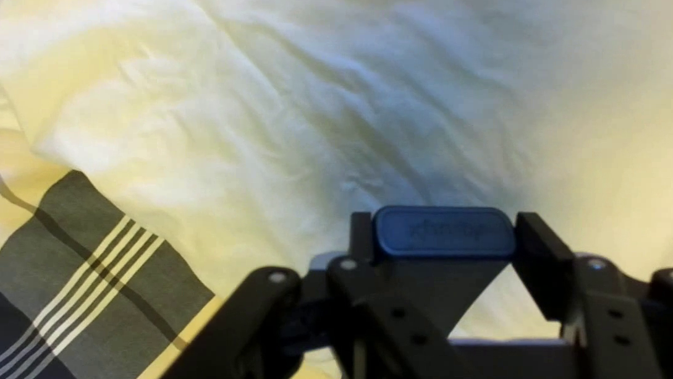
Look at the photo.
How far into the scene is point (645, 70), counting from the camera in inches? Return JSON. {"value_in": 8.8}
Hey, which is nearer the camera, point (391, 230) or point (405, 174)? Return JSON. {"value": "point (391, 230)"}
Is the distance from the camera to point (602, 299) greater than the distance to point (4, 158)? Return JSON. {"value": false}
Measure the straight-line distance from point (391, 230) to point (602, 299). I need it in inches. Return JSON. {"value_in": 2.5}
Does point (201, 15) sit beyond the 20 inches mark from the camera? Return JSON. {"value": false}
Where along the depth axis is point (309, 108), counting from the camera in inches? Return JSON. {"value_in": 10.1}
need distance point (309, 108) to point (645, 70)
I need it in inches. Return JSON. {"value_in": 6.9}
